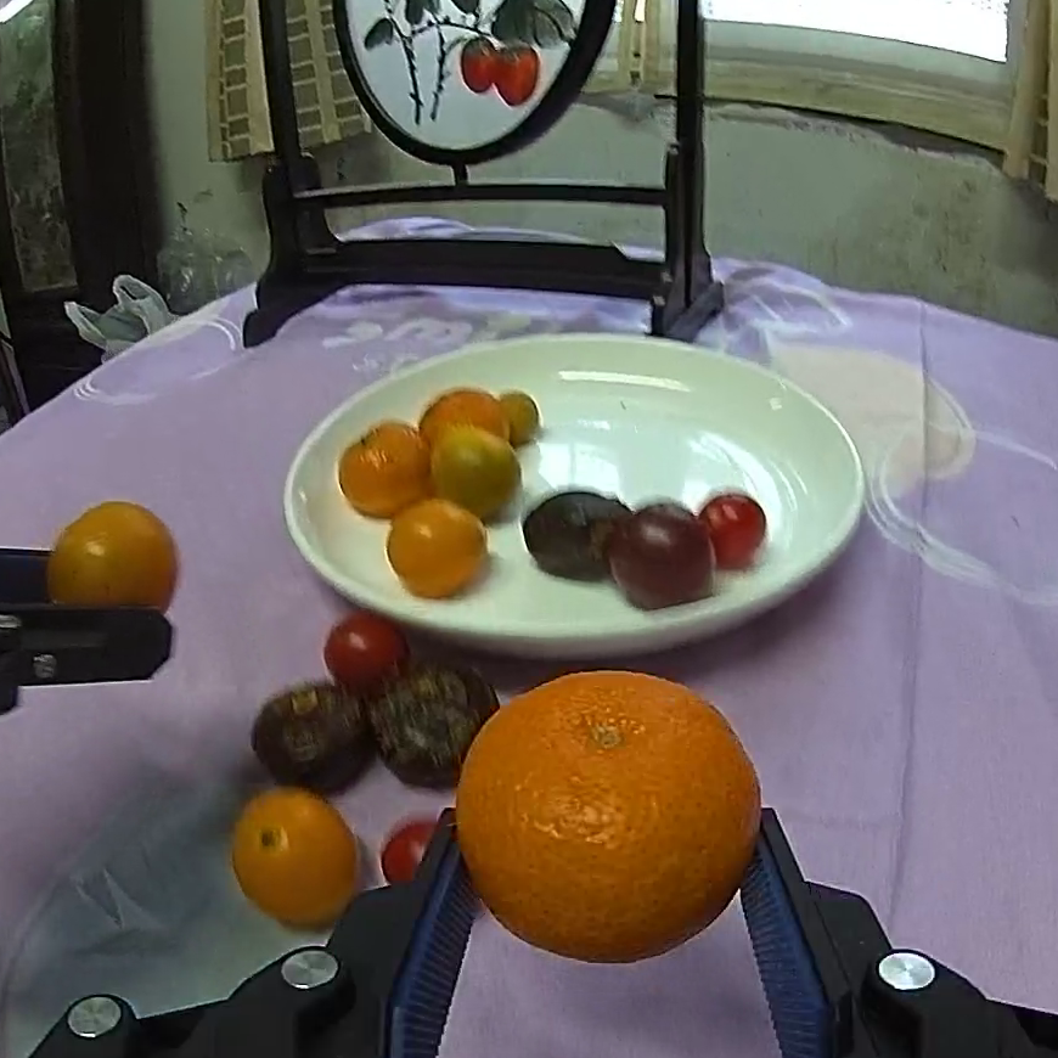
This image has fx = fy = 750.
1. Counting pixel rows from the top of the image, which of the orange fruit at (609, 800) or the yellow fruit at (474, 466) has the lower row index? Format: JSON
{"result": "the yellow fruit"}
2. If the two objects were actually the same size, which would look smaller in the image, the yellow fruit at (474, 466) or the orange fruit at (609, 800)? Format: JSON
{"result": "the yellow fruit"}
